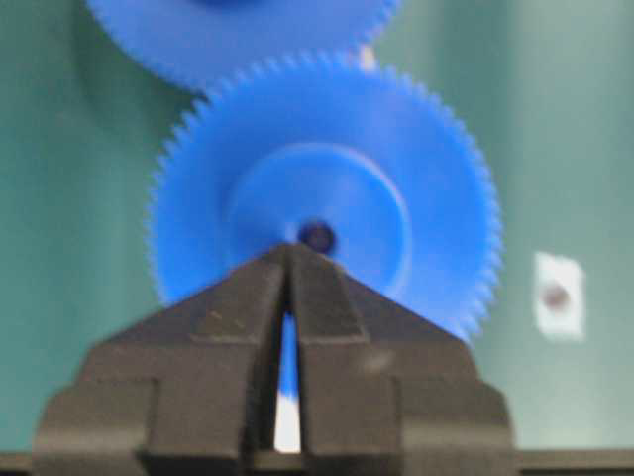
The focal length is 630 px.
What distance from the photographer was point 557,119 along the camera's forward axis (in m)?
0.28

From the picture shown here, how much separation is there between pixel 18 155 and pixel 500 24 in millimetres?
237

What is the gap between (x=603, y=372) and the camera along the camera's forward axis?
27.8 cm

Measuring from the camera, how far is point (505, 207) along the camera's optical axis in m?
0.28

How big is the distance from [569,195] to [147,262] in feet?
0.65

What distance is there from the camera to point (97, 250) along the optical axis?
0.999 feet

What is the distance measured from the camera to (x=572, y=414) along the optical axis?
0.912ft

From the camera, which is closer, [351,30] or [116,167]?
[351,30]

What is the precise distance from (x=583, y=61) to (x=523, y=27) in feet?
0.10

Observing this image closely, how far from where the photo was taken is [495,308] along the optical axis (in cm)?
28.2

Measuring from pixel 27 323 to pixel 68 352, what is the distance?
25 mm

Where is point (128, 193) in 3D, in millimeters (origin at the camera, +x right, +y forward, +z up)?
(-86, 304, 19)

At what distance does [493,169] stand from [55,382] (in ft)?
0.75

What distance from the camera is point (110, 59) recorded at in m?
0.31

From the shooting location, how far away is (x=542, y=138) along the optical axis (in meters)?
0.28

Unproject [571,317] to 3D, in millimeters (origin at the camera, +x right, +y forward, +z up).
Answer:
(118, 279, -37)

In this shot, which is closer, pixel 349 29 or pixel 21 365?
pixel 349 29

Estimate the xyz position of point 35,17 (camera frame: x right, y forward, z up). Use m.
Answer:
(-0.135, 0.313, 0.108)

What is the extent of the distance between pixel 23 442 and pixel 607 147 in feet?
1.00

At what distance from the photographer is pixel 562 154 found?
280 millimetres
